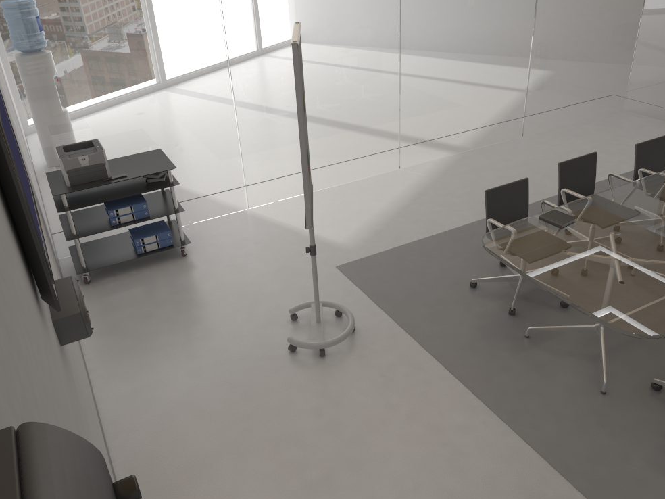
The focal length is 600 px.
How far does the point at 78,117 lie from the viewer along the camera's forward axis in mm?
5081

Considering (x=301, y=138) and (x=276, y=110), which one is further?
(x=276, y=110)

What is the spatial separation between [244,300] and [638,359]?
2.84m

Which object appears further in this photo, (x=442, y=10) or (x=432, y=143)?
(x=432, y=143)

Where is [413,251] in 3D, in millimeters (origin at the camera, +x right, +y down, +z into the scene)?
(718, 15, 5291)

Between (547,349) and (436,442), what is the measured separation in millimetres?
1154

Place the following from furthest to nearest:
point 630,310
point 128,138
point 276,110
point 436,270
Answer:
point 276,110
point 128,138
point 436,270
point 630,310

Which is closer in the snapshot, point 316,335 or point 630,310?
point 630,310

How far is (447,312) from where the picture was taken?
4.48 metres

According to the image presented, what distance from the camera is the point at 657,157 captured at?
5.24 metres

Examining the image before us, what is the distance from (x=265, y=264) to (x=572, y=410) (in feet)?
9.00

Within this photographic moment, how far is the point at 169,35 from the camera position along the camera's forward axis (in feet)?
16.9

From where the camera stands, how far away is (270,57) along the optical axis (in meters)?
5.66

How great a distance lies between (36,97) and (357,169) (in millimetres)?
3260

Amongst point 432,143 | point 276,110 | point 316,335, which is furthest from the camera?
point 432,143

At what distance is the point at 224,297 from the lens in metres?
4.82

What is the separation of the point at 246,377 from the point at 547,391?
191cm

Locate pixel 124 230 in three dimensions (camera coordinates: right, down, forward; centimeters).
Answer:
(-198, -18, 569)

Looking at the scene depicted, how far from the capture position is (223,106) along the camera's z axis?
5641 mm

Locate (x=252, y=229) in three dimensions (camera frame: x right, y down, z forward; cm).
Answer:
(-78, -19, 582)

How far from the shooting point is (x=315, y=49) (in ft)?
19.2

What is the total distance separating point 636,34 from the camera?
7886 millimetres

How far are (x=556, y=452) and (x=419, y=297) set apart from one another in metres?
1.64
